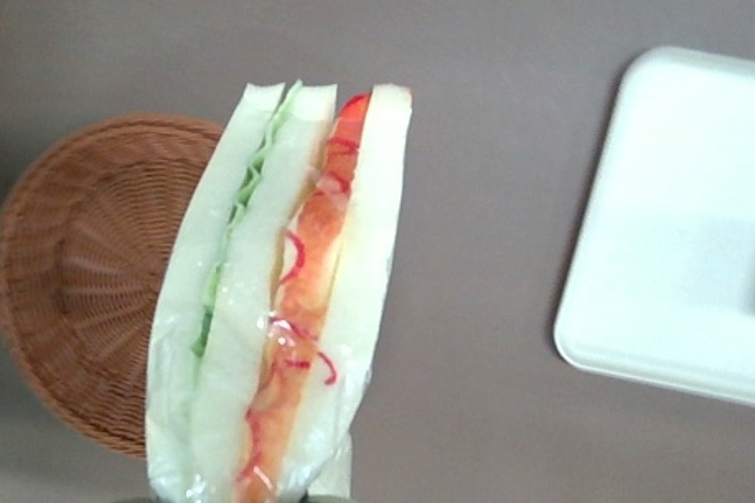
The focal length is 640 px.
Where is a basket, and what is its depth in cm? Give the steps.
Pixel: (86, 281)
Edges: (52, 410), (122, 118)
Span in the image = sqrt((122 - 52)^2 + (410 - 118)^2) = 300 px
Physical span: about 25.8 cm
Depth = focal length * physical span / span in the image = 640 * 25.8 / 300 = 55.0 cm
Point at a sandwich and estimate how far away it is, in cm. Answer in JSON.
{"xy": [286, 314], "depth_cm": 13.0}
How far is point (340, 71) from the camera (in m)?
0.522
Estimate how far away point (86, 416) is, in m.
0.559
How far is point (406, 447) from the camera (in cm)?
58.6
